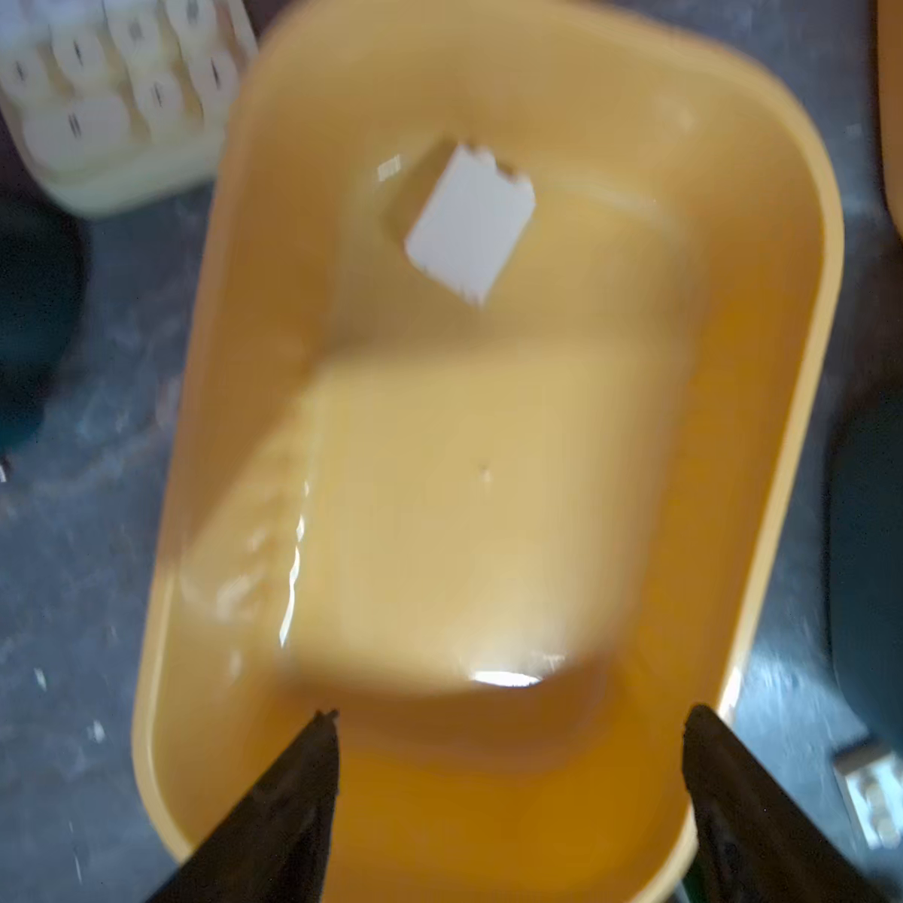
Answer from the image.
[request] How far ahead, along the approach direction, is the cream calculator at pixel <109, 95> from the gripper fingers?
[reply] 124 mm
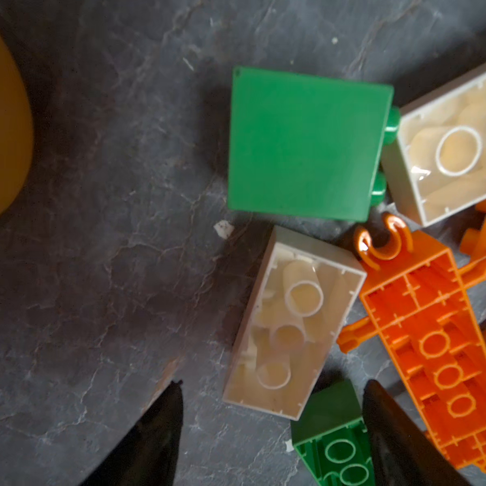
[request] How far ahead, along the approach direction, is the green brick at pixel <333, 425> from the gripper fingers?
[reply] 6 mm
